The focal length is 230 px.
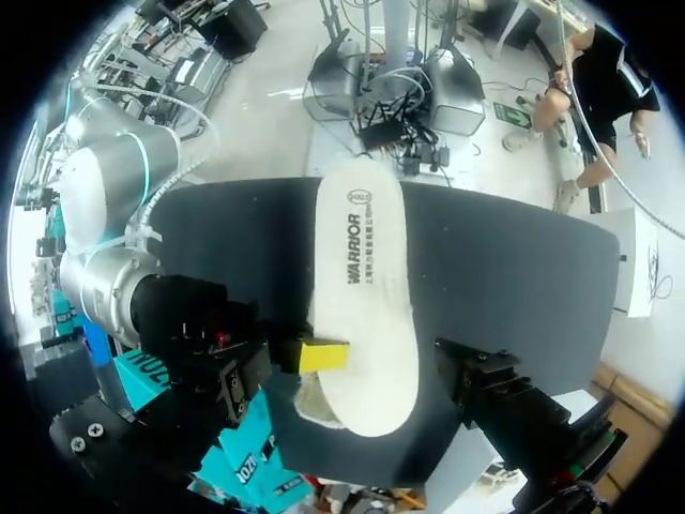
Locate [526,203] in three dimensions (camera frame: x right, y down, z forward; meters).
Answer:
(0.288, -0.099, 0.277)

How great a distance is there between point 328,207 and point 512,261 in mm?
308

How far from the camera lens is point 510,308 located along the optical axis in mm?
298

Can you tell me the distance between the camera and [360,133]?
3.029 ft

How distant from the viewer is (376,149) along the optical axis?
3.100 ft

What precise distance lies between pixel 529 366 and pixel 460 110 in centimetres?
89.8

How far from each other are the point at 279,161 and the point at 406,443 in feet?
4.252

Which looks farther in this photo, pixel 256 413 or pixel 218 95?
pixel 218 95

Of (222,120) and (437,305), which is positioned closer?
(437,305)

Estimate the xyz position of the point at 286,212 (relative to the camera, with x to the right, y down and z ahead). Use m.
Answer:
(-0.101, -0.083, 0.345)

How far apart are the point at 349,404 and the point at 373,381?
1.18 inches

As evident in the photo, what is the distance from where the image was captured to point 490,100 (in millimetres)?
874

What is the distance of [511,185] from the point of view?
910 millimetres

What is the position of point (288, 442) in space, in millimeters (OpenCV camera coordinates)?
(-138, 401, 379)

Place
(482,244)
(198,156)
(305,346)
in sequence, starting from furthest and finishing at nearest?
(198,156) → (482,244) → (305,346)

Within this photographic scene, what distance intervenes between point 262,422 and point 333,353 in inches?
13.93

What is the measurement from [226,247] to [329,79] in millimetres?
848

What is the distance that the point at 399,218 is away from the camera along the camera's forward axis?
162mm

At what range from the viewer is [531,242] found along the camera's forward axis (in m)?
0.286

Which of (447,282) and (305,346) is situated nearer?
(305,346)

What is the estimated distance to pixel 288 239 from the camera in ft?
1.138

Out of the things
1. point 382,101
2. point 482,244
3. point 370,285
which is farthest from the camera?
point 382,101

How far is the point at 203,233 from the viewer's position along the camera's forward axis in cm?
37.6
